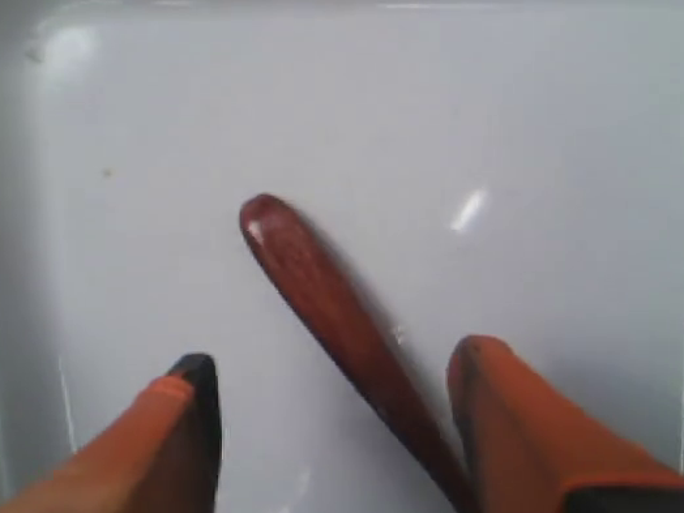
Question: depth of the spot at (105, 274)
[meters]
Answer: Approximately 0.160m.

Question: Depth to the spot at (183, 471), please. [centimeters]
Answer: Approximately 9.7cm.

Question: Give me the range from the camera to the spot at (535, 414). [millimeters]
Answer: Approximately 91mm.

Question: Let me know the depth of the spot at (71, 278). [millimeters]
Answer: Approximately 160mm.

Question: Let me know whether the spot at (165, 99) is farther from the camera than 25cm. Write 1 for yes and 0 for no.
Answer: 0

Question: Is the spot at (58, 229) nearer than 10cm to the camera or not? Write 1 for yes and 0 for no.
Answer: 0

